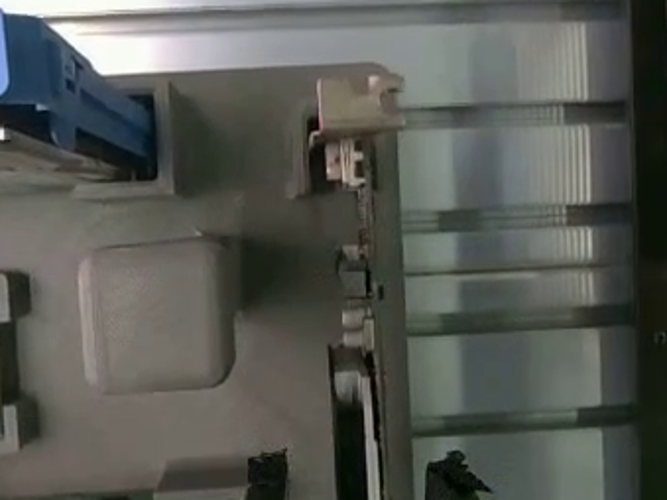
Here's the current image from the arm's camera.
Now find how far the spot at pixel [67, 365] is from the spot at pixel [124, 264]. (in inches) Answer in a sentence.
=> As the crow flies, the spot at pixel [124, 264] to the spot at pixel [67, 365] is 6.0 inches.
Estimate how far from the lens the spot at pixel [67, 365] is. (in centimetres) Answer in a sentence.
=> Measured from the camera, the spot at pixel [67, 365] is 28.7 centimetres away.
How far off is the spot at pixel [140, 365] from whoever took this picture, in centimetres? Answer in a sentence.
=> Along the camera's viewing axis, the spot at pixel [140, 365] is 15.0 centimetres out.
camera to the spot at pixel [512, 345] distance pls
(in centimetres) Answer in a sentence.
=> Along the camera's viewing axis, the spot at pixel [512, 345] is 30.2 centimetres out.
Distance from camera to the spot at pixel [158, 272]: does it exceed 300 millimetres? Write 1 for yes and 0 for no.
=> 0
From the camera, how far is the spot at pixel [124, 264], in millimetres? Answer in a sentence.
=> The z-distance from the camera to the spot at pixel [124, 264] is 150 millimetres.
